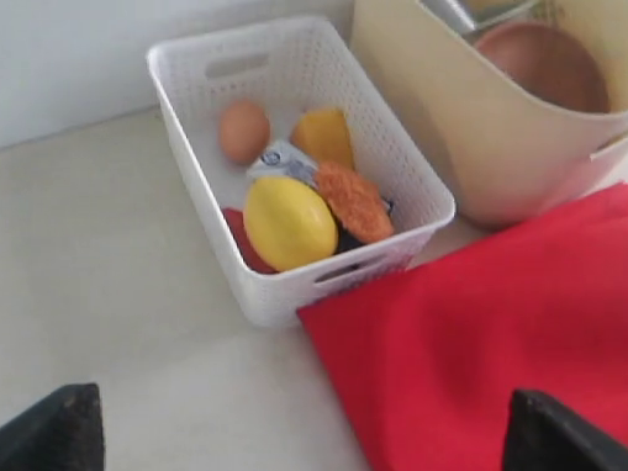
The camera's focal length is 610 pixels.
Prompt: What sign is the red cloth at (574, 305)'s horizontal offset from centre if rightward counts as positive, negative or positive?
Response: positive

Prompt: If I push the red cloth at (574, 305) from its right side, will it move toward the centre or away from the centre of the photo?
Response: toward the centre

